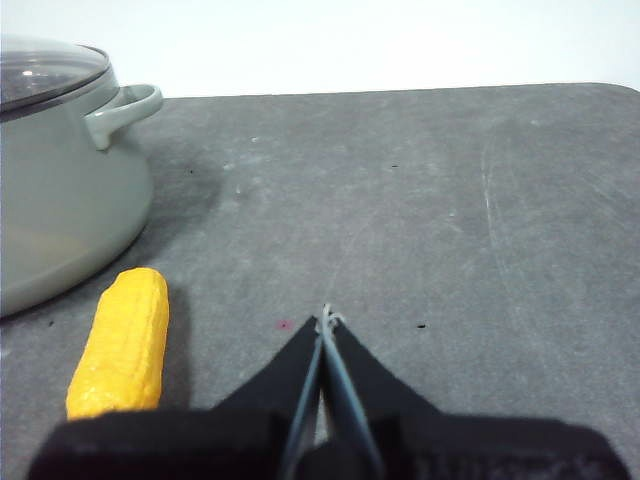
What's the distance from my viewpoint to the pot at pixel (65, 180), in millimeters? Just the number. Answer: 285
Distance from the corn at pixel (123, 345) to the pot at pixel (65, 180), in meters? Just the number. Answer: 0.120
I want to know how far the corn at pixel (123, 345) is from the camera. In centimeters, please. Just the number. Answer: 23.6
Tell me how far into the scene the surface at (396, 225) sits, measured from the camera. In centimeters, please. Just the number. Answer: 38.8
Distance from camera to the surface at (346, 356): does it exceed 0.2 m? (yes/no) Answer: no
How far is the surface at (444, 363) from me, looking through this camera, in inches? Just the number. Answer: 10.3
